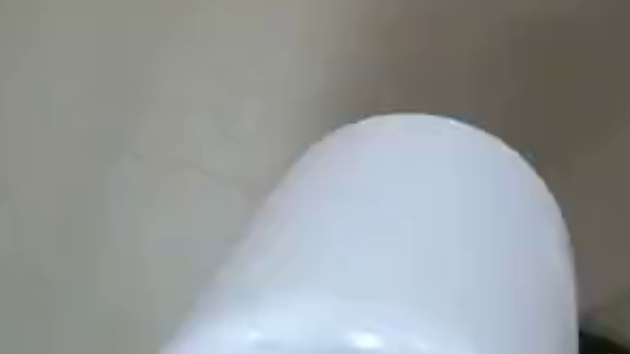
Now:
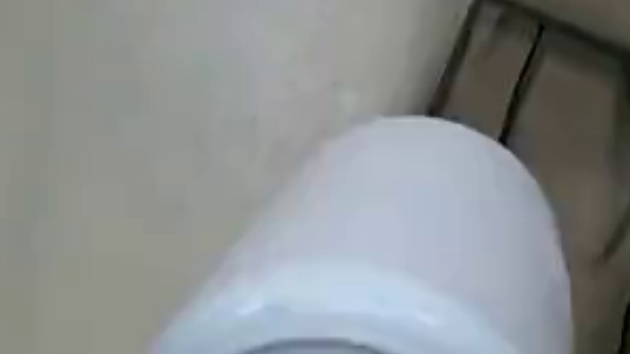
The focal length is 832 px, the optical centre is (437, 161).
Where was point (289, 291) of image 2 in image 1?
moved
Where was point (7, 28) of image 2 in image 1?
out of view
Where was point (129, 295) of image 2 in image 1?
out of view
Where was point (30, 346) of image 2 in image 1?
out of view
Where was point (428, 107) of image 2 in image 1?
out of view
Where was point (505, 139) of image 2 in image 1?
out of view
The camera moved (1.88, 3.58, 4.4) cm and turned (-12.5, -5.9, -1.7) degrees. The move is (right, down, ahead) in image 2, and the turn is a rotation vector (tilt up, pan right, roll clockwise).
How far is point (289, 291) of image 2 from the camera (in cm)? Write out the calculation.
In image 1: it moved, so can't triangulate
Depth by eye ≈ 10.0 cm
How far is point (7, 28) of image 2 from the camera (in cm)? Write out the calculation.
In image 1: out of view, so can't triangulate
Depth by eye ≈ 32.6 cm
